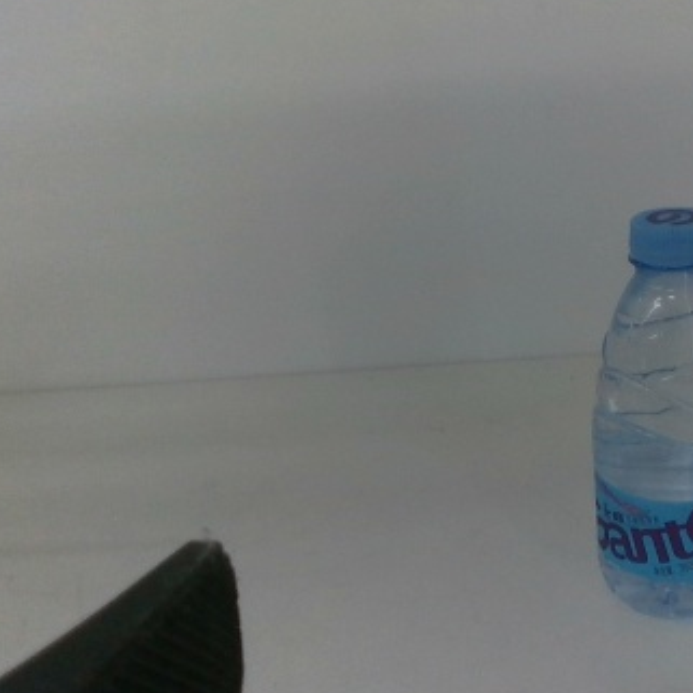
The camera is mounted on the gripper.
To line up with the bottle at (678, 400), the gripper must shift right.
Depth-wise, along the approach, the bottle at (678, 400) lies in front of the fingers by 23.9 centimeters.
